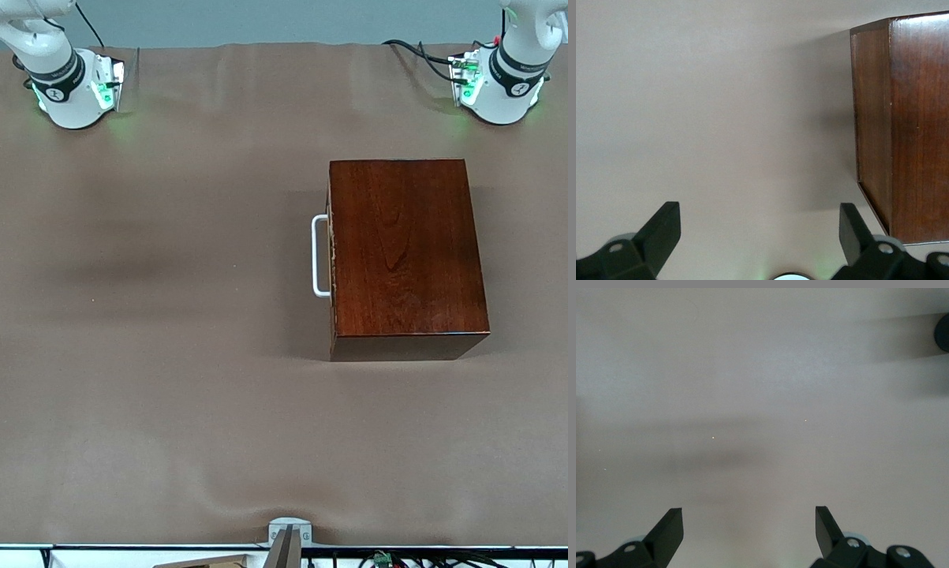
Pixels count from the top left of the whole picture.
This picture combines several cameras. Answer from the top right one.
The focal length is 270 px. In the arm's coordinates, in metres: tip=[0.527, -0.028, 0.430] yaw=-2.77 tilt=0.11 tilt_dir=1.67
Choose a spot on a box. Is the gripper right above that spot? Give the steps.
Box: at (932, 126)
Where the gripper would land: (777, 104)
Gap right in the picture ~ 0.221 m
Gap up in the picture ~ 0.001 m
Picture right, in the arm's axes = (cos(yaw), sin(yaw)) = (cos(-2.77), sin(-2.77)) = (-0.932, -0.363)
Picture up, in the arm's axes = (-sin(yaw), cos(yaw)) = (0.363, -0.932)
Move = gap right * picture right + gap up * picture up = 0.221 * (-0.932, -0.363) + 0.001 * (0.363, -0.932) = (-0.206, -0.081) m
Target = tip + move = (0.527, -0.028) + (-0.206, -0.081) = (0.321, -0.109) m
Distance to move = sqrt((-0.206)**2 + (-0.081)**2) = 0.221 m
Lined up (within 0.02 m)? 0.221 >= 0.02, so no
